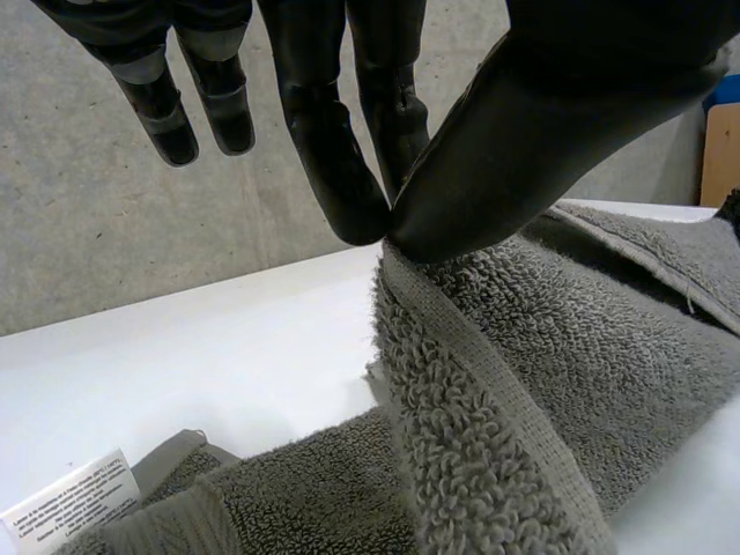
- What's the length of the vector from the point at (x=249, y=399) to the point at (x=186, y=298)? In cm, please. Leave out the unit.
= 31.4
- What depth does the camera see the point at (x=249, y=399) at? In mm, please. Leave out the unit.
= 359
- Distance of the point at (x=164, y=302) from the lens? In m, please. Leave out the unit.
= 0.622
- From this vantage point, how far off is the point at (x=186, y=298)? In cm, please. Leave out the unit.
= 62.2
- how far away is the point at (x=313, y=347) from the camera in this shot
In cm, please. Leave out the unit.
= 43.4
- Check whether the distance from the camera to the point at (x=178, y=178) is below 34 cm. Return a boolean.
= False
